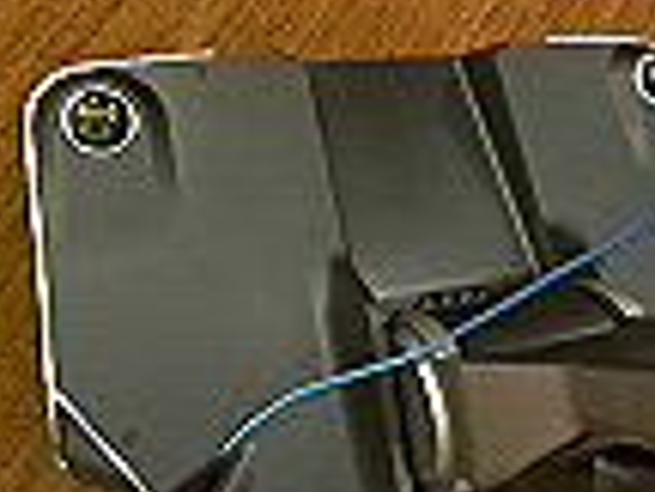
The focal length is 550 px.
[request] In three-dimensional space, how far apart are the spot at pixel (294,9) and the spot at pixel (530,203)? Answer in centimetres. Format: JSON
[reply] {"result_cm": 45.8}
[request] I need to know which of the spot at pixel (294,9) and the spot at pixel (591,331) is farther from the camera. Format: JSON
[reply] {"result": "spot at pixel (294,9)"}
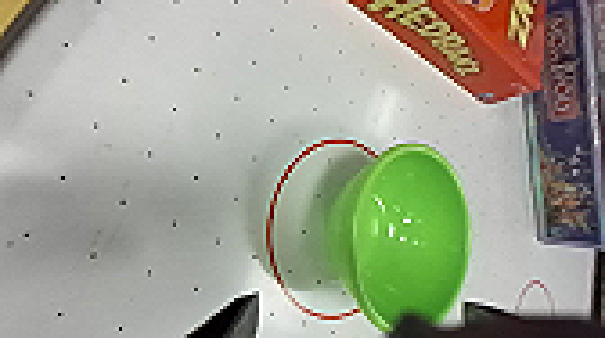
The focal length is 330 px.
[request] In three-dimensional space, how far apart are the red-outlined circle seen at (297,224) and the spot at pixel (415,23)? Answer in centimetres. Format: JSON
[reply] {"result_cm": 18.3}
[request] I need to know which of the bright green bowl seen at (405,239) and the spot at pixel (55,55) is farther from the camera. Format: JSON
[reply] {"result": "bright green bowl seen at (405,239)"}
